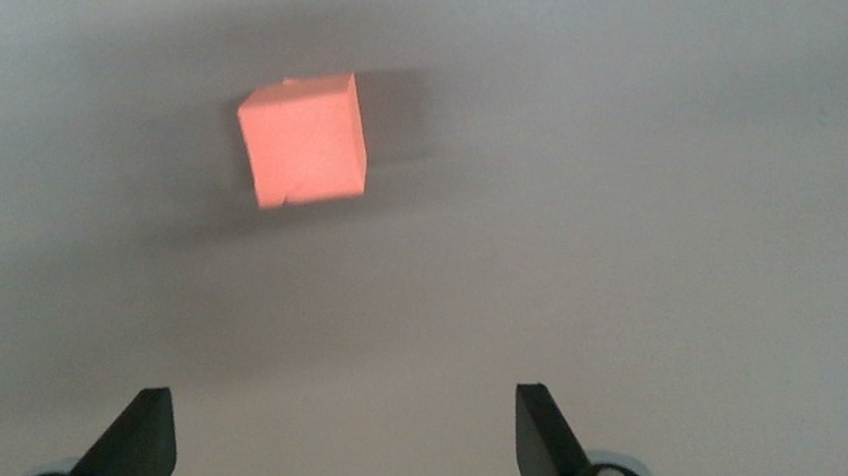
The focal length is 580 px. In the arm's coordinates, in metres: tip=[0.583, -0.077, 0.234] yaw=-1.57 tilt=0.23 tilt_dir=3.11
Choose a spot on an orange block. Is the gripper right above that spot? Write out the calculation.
Orange block: at (301, 129)
Where the gripper would land: (363, 179)
Offset right in the image ~ -0.035 m
Offset up in the image ~ 0.029 m
Image right, in the arm's axes = (cos(yaw), sin(yaw)) = (cos(-1.57), sin(-1.57)) = (0.001, -1.000)
Image up, in the arm's axes = (-sin(yaw), cos(yaw)) = (1.000, 0.001)
Move = offset right * image right + offset up * image up = -0.035 * (0.001, -1.000) + 0.029 * (1.000, 0.001) = (0.029, 0.035) m
Goal = tip + move = (0.583, -0.077) + (0.029, 0.035) = (0.612, -0.042) m
Distance to move = sqrt(0.029**2 + 0.035**2) = 0.045 m
Lined up (within 0.02 m)? 0.045 >= 0.02, so no
